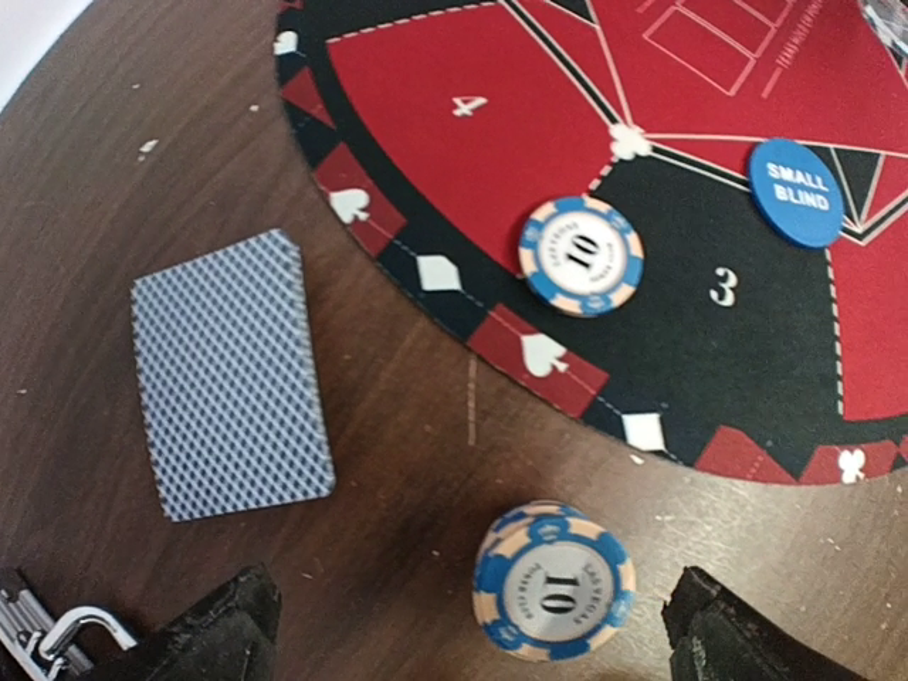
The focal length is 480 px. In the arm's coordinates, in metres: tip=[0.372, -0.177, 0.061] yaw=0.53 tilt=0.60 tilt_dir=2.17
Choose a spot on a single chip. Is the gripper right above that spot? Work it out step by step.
Single chip: at (580, 256)
Where the gripper would land: (476, 578)
Gap right in the picture ≈ 0.032 m
Gap up in the picture ≈ 0.092 m
Picture right, in the arm's axes = (cos(yaw), sin(yaw)) = (cos(0.53), sin(0.53)) = (0.863, 0.506)
Picture up, in the arm's axes = (-sin(yaw), cos(yaw)) = (-0.506, 0.863)
Move = gap right · picture right + gap up · picture up = 0.032 · (0.863, 0.506) + 0.092 · (-0.506, 0.863) = (-0.019, 0.096) m
Goal = tip + move = (0.372, -0.177) + (-0.019, 0.096) = (0.353, -0.081) m
Distance to move = √((-0.019)² + 0.096²) = 0.098 m
Lined up (within 0.02 m)? 0.098 ≥ 0.02, so no
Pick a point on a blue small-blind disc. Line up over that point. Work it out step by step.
Blue small-blind disc: at (795, 192)
Where the gripper would land: (476, 578)
Gap right in the picture ≈ 0.127 m
Gap up in the picture ≈ 0.127 m
Picture right, in the arm's axes = (cos(yaw), sin(yaw)) = (cos(0.53), sin(0.53)) = (0.863, 0.506)
Picture up, in the arm's axes = (-sin(yaw), cos(yaw)) = (-0.506, 0.863)
Move = gap right · picture right + gap up · picture up = 0.127 · (0.863, 0.506) + 0.127 · (-0.506, 0.863) = (0.045, 0.174) m
Goal = tip + move = (0.372, -0.177) + (0.045, 0.174) = (0.417, -0.003) m
Distance to move = √(0.045² + 0.174²) = 0.180 m
Lined up already (within 0.02 m)? 0.180 ≥ 0.02, so no
